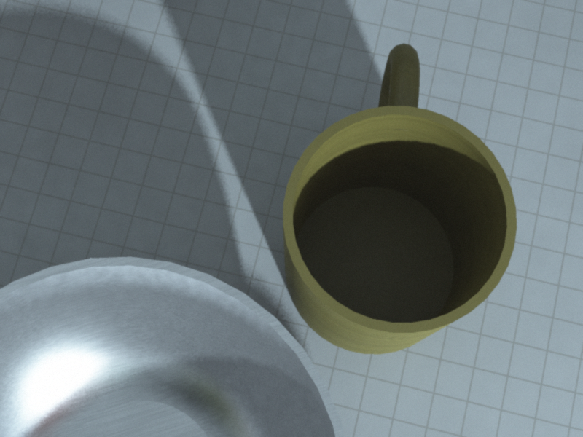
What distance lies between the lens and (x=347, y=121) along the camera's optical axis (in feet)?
0.857

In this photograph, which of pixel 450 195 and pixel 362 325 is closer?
pixel 362 325

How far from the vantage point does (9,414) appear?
0.312 metres

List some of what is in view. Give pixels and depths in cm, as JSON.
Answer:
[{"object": "mug", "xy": [395, 221], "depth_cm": 34.2}]

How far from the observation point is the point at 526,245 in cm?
34.4

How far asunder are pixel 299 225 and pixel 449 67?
0.334ft

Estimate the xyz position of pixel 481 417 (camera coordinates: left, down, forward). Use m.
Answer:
(-0.075, 0.079, 0.328)

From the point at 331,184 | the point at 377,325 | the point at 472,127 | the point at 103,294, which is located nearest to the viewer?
the point at 377,325

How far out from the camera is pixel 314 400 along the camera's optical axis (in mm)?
282

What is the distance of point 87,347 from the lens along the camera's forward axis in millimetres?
318

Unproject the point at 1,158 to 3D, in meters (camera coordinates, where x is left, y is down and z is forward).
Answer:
(0.123, -0.025, 0.352)

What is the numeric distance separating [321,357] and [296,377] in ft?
0.152

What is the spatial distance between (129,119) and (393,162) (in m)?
0.119

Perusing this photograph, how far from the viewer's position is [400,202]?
344 mm

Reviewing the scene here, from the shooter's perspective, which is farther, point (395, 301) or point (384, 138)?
point (395, 301)

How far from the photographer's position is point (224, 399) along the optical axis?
0.321 meters

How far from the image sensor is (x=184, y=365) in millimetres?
322

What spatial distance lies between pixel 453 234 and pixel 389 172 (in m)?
0.036
